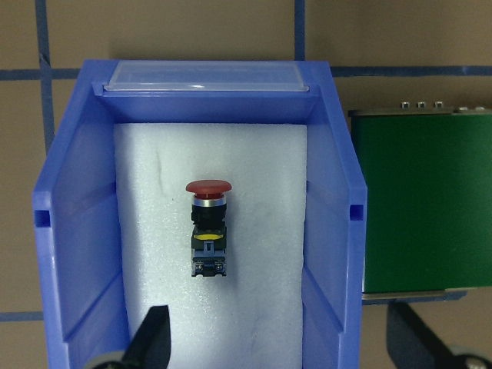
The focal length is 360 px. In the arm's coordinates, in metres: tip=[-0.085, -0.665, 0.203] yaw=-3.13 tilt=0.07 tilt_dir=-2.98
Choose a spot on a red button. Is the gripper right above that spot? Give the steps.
Red button: pixel (205, 188)
Where the gripper would land: (251, 230)
Gap right in the image ≈ -0.037 m
Gap up in the image ≈ 0.044 m
Image right, in the arm's axes = (cos(yaw), sin(yaw)) = (cos(-3.13), sin(-3.13)) = (-1.000, -0.012)
Image up, in the arm's axes = (-sin(yaw), cos(yaw)) = (0.012, -1.000)
Move = gap right · image right + gap up · image up = -0.037 · (-1.000, -0.012) + 0.044 · (0.012, -1.000) = (0.038, -0.044) m
Target = tip + move = (-0.085, -0.665) + (0.038, -0.044) = (-0.047, -0.709) m
Distance to move = √(0.038² + (-0.044)²) = 0.058 m
Lined up (within 0.02 m)? 0.058 ≥ 0.02, so no
